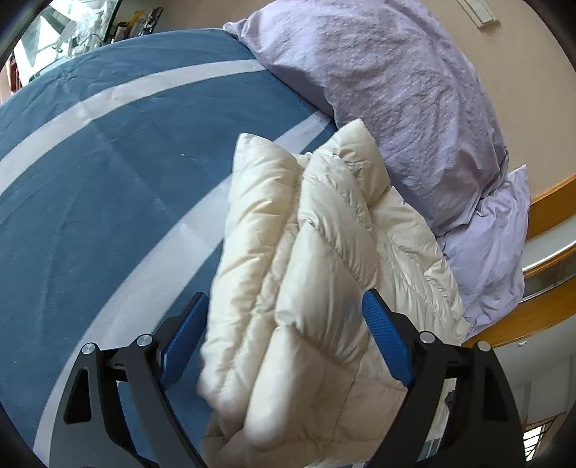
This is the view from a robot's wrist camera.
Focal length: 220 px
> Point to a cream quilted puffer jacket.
x=317, y=273
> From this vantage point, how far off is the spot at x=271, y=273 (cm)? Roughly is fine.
Approx. 9 cm
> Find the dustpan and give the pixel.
I can't find the dustpan in this picture.
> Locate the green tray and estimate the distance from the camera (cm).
There isn't a green tray in this view.
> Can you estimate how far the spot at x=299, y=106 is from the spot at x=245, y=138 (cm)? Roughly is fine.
Approx. 19 cm
